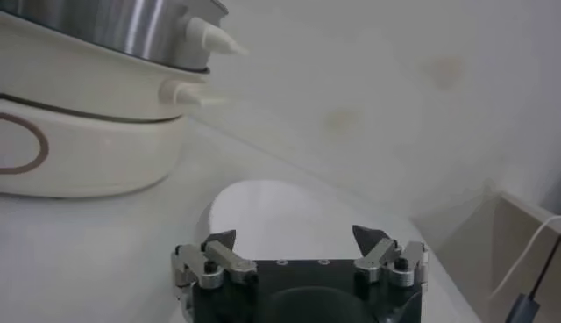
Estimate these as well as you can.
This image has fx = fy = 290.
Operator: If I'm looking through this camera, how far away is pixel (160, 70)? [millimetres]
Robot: ~256 mm
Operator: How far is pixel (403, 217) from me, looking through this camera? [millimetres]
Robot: ~684 mm
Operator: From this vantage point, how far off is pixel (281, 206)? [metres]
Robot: ~0.431 m
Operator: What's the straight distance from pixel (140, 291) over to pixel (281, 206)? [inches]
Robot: ~9.4 in
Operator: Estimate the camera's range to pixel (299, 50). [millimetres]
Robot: ~605 mm
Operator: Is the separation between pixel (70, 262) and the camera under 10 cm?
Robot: no
